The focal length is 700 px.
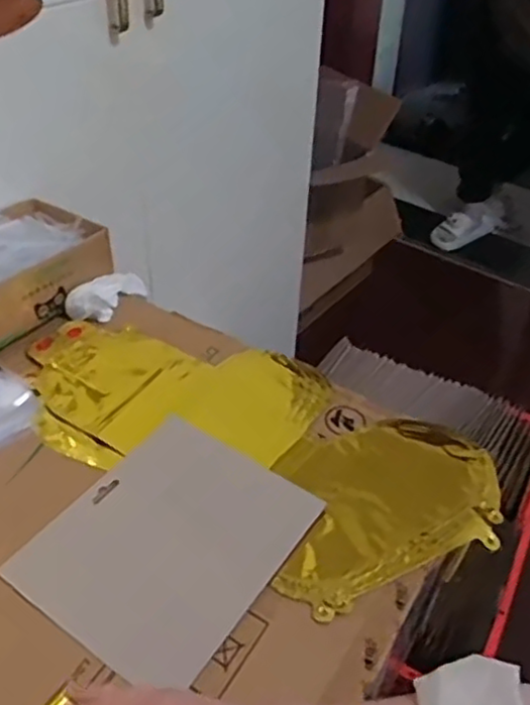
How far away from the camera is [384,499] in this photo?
596 millimetres

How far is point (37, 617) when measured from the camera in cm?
50.5

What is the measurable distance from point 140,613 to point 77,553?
73 millimetres

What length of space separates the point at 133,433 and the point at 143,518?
0.106 metres

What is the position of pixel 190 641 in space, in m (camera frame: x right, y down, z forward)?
(-0.051, 0.200, 0.497)

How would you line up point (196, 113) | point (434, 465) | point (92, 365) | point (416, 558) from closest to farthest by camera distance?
point (416, 558), point (434, 465), point (92, 365), point (196, 113)

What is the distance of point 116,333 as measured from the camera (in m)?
0.742

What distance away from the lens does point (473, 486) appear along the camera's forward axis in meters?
0.615

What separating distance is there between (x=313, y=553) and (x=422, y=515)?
0.102 metres

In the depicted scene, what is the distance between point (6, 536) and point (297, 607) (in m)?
0.230

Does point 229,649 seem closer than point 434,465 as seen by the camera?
Yes

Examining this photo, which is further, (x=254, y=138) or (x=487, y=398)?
(x=254, y=138)

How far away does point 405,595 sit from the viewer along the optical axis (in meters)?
0.537

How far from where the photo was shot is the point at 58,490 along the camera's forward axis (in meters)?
0.590

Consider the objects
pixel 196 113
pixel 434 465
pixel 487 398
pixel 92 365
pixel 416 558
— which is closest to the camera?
pixel 416 558

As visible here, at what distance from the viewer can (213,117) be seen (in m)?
1.402

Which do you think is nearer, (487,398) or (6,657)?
(6,657)

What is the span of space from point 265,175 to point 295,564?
3.669ft

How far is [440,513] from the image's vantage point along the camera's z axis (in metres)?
0.591

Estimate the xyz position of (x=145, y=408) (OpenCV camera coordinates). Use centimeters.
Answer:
(-11.2, 5.3, 66.7)

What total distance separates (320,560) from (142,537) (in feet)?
0.454

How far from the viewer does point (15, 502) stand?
1.907 feet

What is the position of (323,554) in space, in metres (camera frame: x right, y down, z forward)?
(0.046, 0.157, 0.552)
